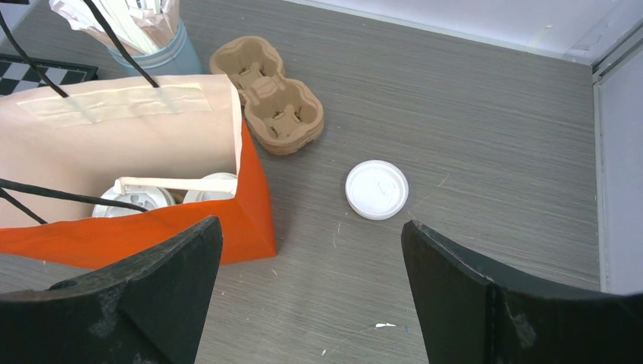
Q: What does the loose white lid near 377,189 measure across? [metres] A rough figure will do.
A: 0.10 m.
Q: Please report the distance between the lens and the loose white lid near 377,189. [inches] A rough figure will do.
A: 20 in.
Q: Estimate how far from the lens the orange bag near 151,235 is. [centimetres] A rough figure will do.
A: 28 cm.
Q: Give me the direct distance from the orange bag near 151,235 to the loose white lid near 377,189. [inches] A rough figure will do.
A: 13 in.
